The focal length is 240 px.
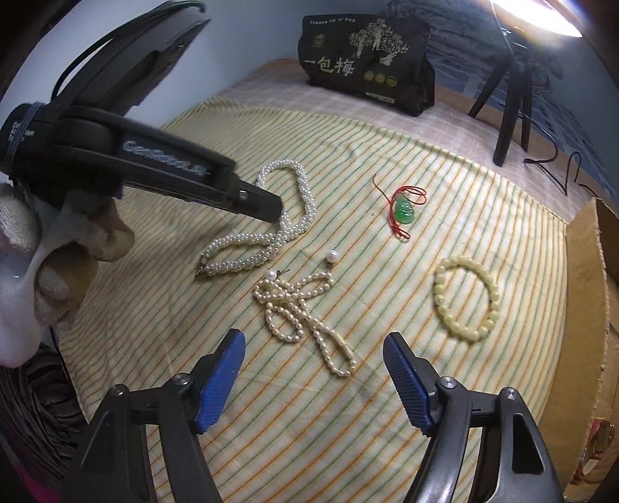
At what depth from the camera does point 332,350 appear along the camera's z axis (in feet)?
0.466

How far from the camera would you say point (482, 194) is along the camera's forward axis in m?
0.178

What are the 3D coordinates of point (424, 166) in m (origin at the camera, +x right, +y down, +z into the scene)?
(0.113, -0.103, 0.202)

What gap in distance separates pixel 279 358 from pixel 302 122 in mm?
275

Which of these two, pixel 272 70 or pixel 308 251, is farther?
pixel 272 70

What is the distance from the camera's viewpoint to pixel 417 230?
0.564 feet

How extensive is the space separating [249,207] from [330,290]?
0.075 metres

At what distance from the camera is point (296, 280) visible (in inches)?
6.58

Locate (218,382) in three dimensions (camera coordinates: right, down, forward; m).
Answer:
(-0.036, 0.043, 0.079)

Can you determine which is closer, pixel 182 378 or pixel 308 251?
pixel 182 378

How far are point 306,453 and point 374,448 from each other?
41mm

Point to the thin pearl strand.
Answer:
(306, 309)

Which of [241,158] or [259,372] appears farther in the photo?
[241,158]

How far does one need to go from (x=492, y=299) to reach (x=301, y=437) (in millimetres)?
160

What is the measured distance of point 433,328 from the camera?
0.449 ft

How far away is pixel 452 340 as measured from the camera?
5.15 inches

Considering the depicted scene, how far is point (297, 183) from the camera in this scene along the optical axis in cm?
21.3

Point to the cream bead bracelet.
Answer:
[465, 300]

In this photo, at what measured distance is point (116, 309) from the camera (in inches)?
7.11
